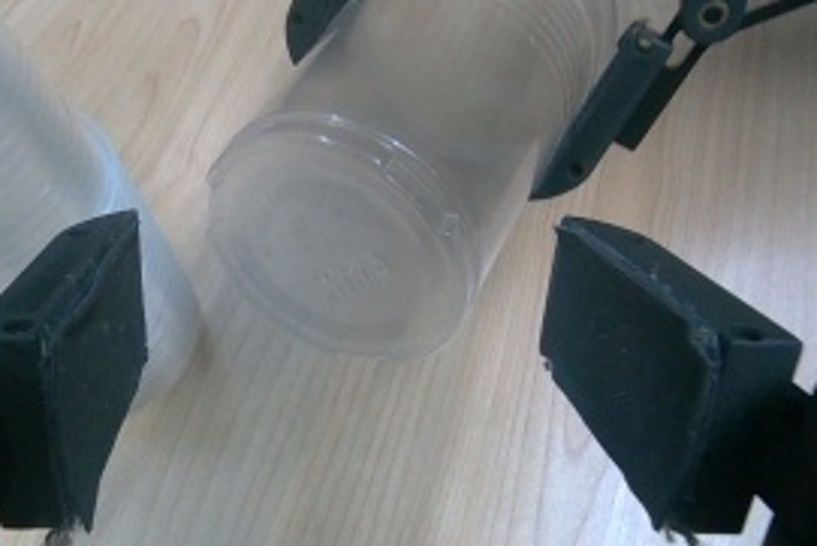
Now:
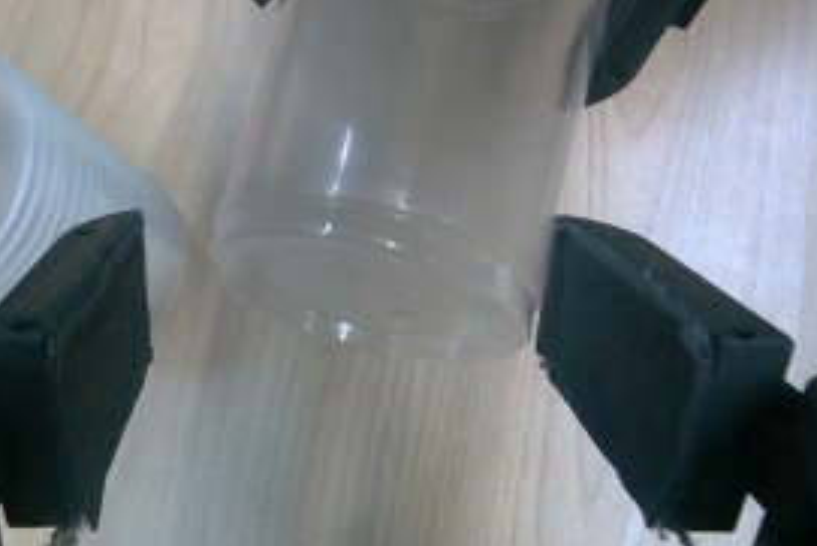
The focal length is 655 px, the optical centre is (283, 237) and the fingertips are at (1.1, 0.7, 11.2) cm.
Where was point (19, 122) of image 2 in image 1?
[98, 172]
